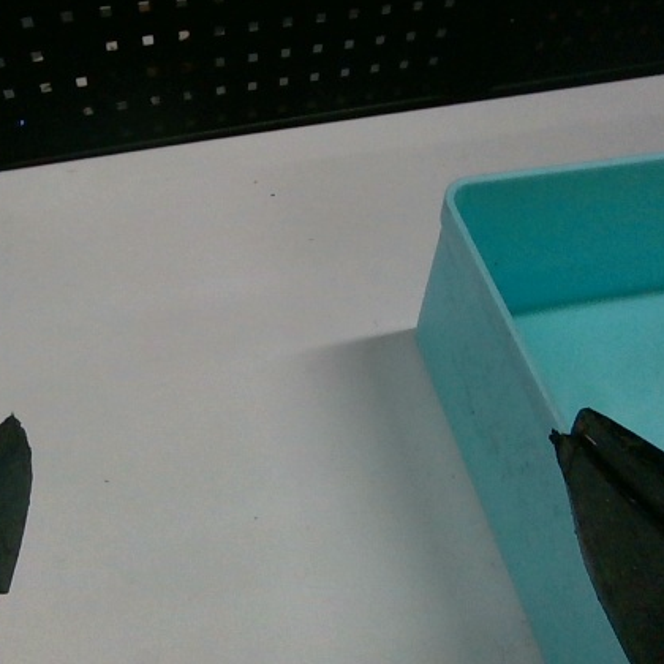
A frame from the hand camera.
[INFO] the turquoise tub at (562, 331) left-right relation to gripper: Right.
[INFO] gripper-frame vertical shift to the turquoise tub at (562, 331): Down: 119 mm.
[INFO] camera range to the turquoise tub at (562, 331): 342 mm.
